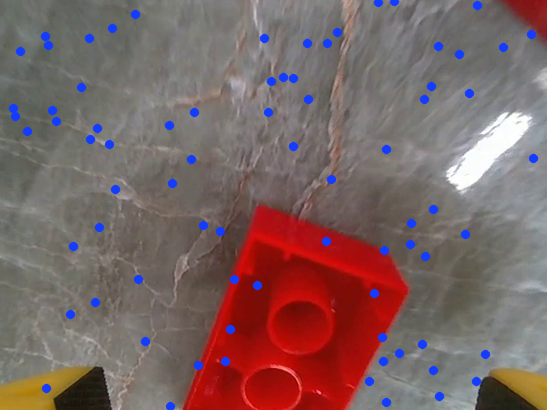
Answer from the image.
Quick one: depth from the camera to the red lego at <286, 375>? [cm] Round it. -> About 9 cm.
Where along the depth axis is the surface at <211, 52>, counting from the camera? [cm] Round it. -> 9 cm from the camera.
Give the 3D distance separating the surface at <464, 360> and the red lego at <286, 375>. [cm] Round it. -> roughly 5 cm
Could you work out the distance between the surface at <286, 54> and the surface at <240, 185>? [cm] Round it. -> roughly 3 cm
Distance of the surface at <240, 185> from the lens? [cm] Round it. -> It's roughly 10 cm from the lens.
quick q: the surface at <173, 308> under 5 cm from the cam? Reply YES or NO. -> NO.
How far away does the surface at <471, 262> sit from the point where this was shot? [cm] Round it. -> I'd estimate 10 cm.
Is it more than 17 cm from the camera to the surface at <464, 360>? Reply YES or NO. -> NO.
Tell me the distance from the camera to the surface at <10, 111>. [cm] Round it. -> That's 10 cm.
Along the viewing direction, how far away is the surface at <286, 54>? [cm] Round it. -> Close to 9 cm.
